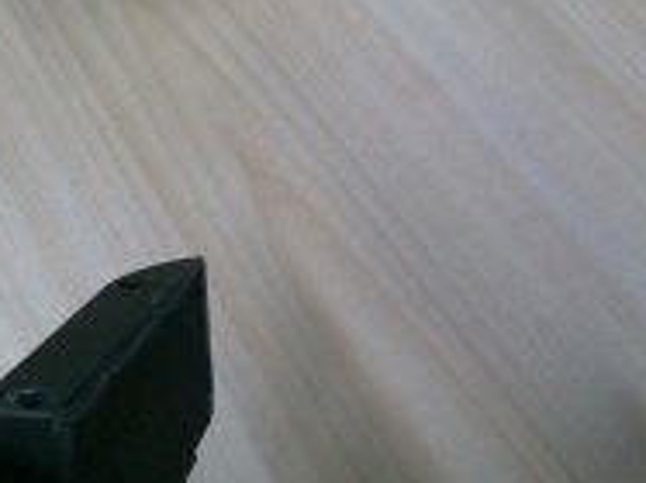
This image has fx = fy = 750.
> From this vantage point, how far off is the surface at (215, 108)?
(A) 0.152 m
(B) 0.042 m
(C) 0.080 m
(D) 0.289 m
(A) 0.152 m
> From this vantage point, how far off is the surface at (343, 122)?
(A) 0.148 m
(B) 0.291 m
(A) 0.148 m
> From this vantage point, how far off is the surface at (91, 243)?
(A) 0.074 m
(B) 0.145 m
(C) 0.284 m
(B) 0.145 m
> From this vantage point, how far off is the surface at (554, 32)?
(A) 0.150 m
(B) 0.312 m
(A) 0.150 m
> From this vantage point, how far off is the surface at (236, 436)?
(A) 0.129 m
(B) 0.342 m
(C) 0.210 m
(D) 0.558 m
(A) 0.129 m
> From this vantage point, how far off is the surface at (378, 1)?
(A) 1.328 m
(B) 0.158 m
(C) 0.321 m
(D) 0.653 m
(B) 0.158 m
